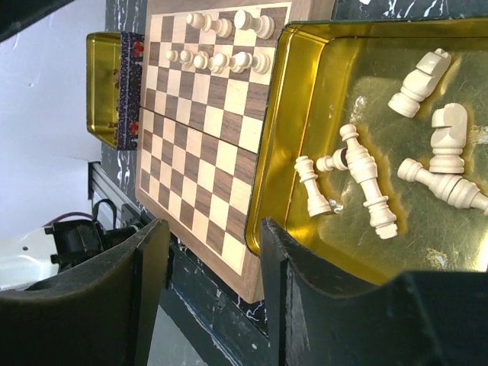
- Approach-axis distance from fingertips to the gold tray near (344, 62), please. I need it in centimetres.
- About 13.8 centimetres.
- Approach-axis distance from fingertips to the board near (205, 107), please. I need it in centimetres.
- About 20.5 centimetres.
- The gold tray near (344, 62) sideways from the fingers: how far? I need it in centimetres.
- My estimate is 9.3 centimetres right.
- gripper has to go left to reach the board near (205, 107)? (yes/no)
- Yes.
